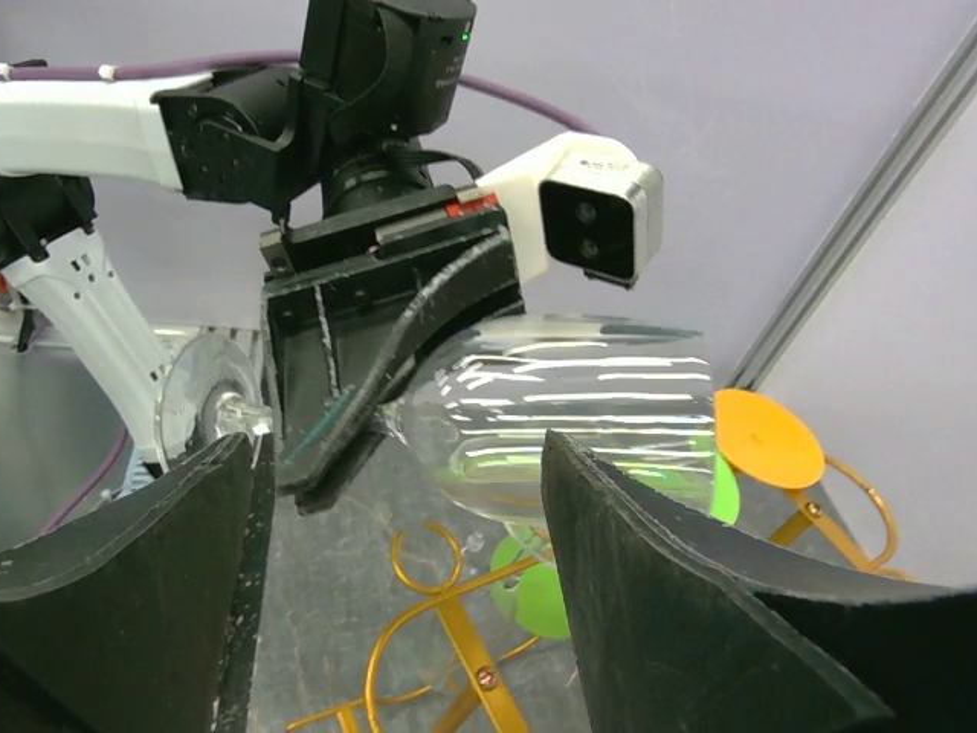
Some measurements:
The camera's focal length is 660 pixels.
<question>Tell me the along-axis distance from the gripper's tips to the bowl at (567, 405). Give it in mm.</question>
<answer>32 millimetres</answer>
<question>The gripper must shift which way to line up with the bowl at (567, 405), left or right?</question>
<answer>Right</answer>
